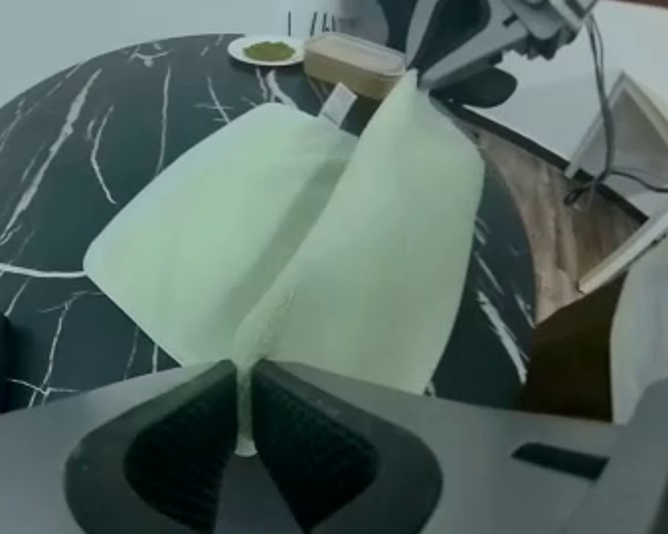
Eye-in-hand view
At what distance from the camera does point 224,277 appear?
Approx. 0.220 m
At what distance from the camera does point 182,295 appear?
Approx. 0.205 m
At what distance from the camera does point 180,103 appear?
Approx. 0.326 m
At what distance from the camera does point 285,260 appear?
Approx. 0.242 m
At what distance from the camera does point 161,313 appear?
Approx. 0.195 m
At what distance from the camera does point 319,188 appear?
Approx. 0.289 m
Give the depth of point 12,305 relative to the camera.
Approx. 0.156 m
